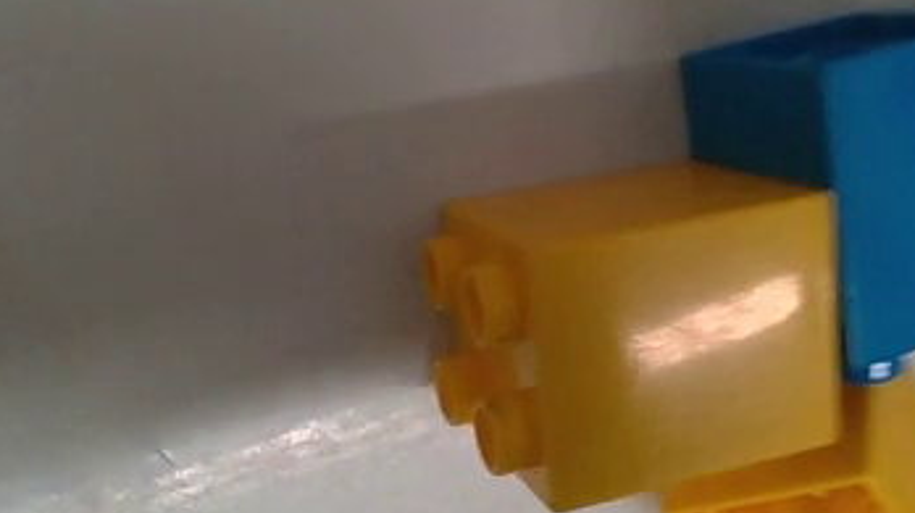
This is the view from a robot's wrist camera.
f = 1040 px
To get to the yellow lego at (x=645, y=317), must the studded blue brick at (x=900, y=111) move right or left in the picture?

left

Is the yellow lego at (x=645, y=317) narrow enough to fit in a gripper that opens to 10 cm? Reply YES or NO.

YES

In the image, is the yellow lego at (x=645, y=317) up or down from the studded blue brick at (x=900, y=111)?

down

